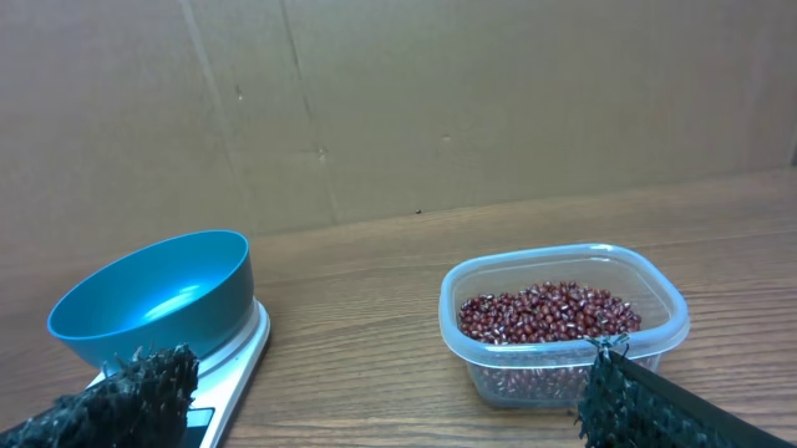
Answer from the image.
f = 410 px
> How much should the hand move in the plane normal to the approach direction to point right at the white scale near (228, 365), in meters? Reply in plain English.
It's 0.149 m left and 0.193 m down in the gripper's frame.
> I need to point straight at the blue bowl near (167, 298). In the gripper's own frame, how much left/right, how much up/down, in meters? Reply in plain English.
The alignment correction needed for the blue bowl near (167, 298) in the end effector's frame is 0.247 m left and 0.183 m down.
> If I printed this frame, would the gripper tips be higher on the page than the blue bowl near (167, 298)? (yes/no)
No.
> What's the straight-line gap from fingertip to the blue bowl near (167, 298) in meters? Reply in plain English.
Close to 0.420 m.
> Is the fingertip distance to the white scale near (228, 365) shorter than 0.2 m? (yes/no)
no
